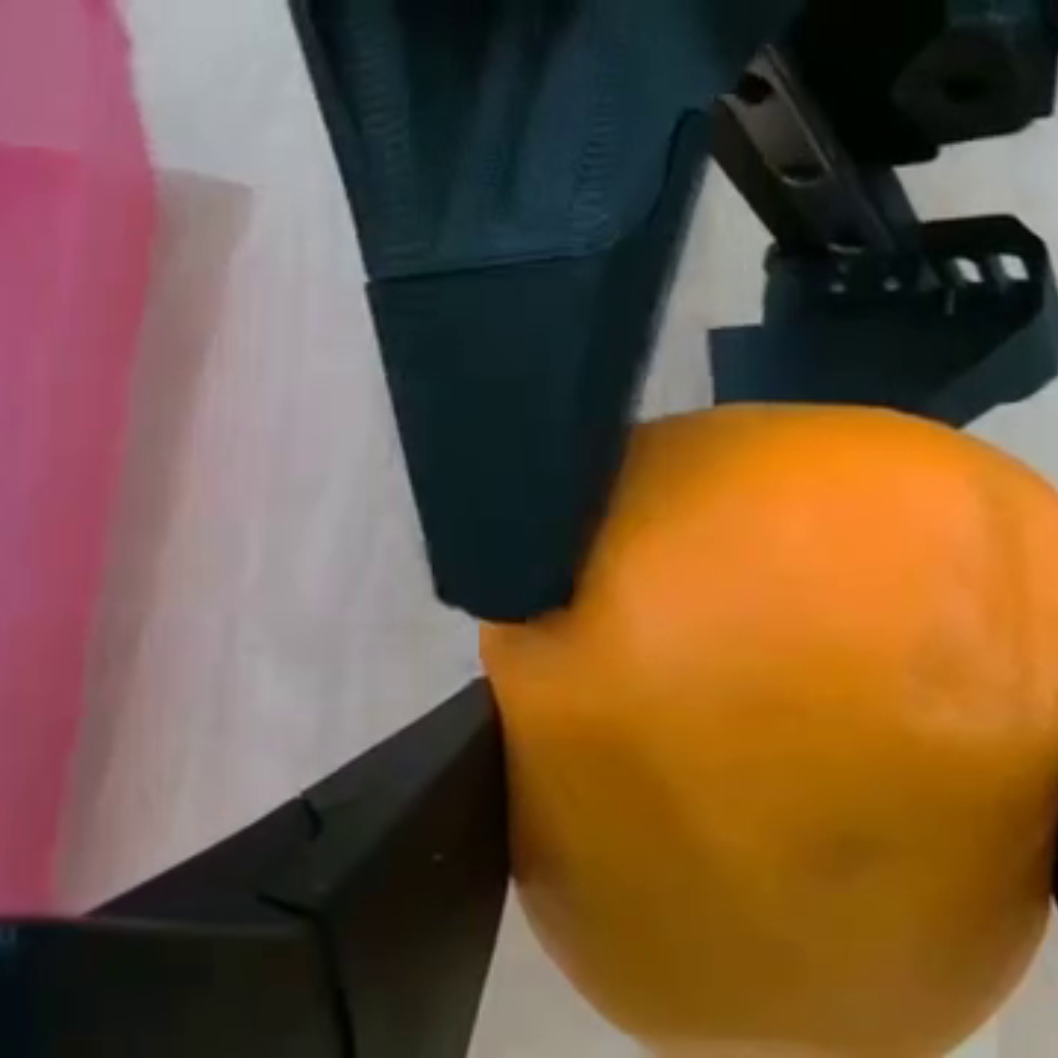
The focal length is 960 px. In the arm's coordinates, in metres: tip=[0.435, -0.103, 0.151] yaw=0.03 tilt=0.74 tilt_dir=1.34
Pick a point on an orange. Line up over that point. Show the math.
Orange: pixel (803, 724)
Spot straight below the gripper: (763, 705)
Error right in the image ≈ -0.004 m
Error up in the image ≈ -0.007 m
Image right, in the arm's axes = (cos(yaw), sin(yaw)) = (cos(0.03), sin(0.03)) = (1.000, 0.030)
Image up, in the arm's axes = (-sin(yaw), cos(yaw)) = (-0.030, 1.000)
Move = error right · image right + error up · image up = -0.004 · (1.000, 0.030) + (-0.007) · (-0.030, 1.000) = (-0.004, -0.007) m
New position = tip + move = (0.435, -0.103) + (-0.004, -0.007) = (0.431, -0.110) m
Distance to move = √((-0.004)² + (-0.007)²) = 0.008 m
Lined up already (within 0.02 m)? 0.008 < 0.02, so yes
